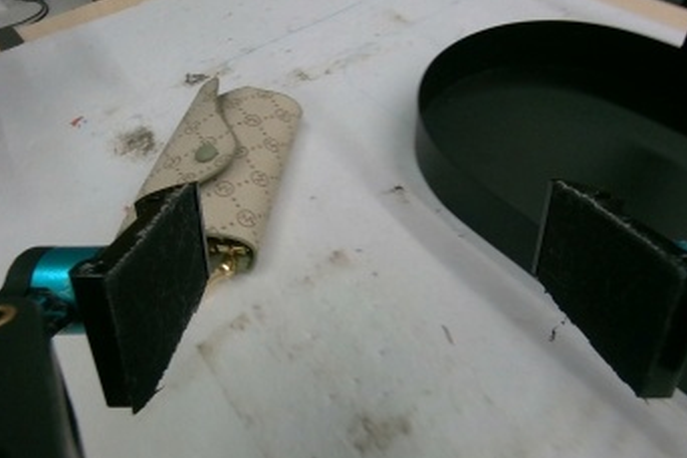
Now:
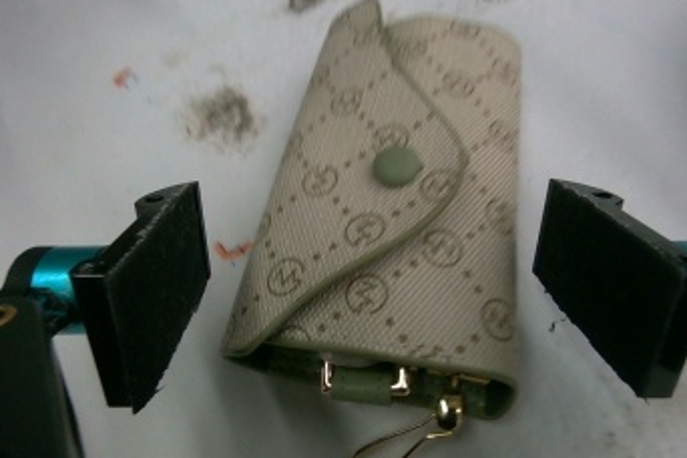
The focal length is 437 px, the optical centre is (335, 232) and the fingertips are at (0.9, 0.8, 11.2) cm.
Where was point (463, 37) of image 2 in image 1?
[262, 98]
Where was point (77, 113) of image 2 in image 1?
[46, 142]
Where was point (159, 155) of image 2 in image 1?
[96, 164]
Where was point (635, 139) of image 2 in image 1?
[358, 151]
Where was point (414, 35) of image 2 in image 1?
[237, 96]
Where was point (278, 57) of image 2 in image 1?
[175, 109]
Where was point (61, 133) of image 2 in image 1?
[35, 153]
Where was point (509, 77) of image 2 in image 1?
[285, 118]
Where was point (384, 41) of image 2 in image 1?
[217, 99]
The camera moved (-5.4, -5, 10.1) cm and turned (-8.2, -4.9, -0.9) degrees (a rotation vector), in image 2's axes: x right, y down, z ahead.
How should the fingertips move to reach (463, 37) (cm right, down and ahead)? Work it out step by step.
Match in image 1: (262, 98)
Lens distortion: small
Corrected for the turn = (262, 98) rotated by (8.2, 4.9, 0.9) degrees = (300, 27)
Parallax in x = 300 − 463 = -163 px
Pixels from centre = 300 − 335 = -35 px
Depth = (focal length × move right − pixels from centre × move ahead) ÷ parallax = (437 × (-5.4) − (-35) × 10.1) ÷ (-163) = (-2359.8 − (-353.5)) ÷ (-163) = -2006.3 ÷ (-163) = 12.3 cm
Right of the camera = (x − centre x) × depth ÷ focal length = (463 − 335) × 12.3 ÷ 437 = 3.6 cm
Down from the camera = (y − centre y) × depth ÷ focal length = (37 − 232) × 12.3 ÷ 437 = -5.5 cm
Offset = (right, down, depth) − fingertips = (3.6, -5.5, 12.3) − (0.9, 0.8, 11.2) = (2.7, -6.3, 1.1) cm
Between the fingers? no
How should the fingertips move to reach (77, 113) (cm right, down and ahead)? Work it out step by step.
Match in image 1: (46, 142)
Lens distortion: small
Corrected for the turn = (46, 142) rotated by (8.2, 4.9, 0.9) degrees = (89, 77)
Parallax in y = 77 − 113 = -36 px
Pixels from centre = 77 − 232 = -155 px
Depth = (focal length × move down − pixels from centre × move ahead) ÷ parallax = (437 × (-5) − (-155) × 10.1) ÷ (-36) = (-2185 − (-1565.5)) ÷ (-36) = -619.5 ÷ (-36) = 17.2 cm
Right of the camera = (x − centre x) × depth ÷ focal length = (77 − 335) × 17.2 ÷ 437 = -10.2 cm
Down from the camera = (y − centre y) × depth ÷ focal length = (113 − 232) × 17.2 ÷ 437 = -4.7 cm
Offset = (right, down, depth) − fingertips = (-10.2, -4.7, 17.2) − (0.9, 0.8, 11.2) = (-11.1, -5.5, 6.0) cm
Between the fingers? no
